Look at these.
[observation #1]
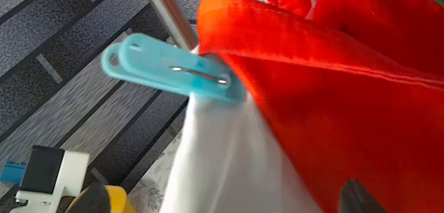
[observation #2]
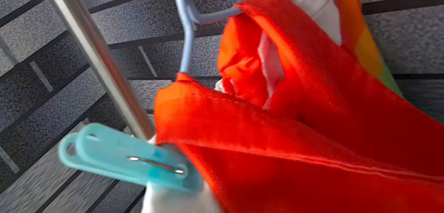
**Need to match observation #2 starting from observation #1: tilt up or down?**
up

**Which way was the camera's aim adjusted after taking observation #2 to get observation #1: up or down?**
down

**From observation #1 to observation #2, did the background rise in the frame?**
no

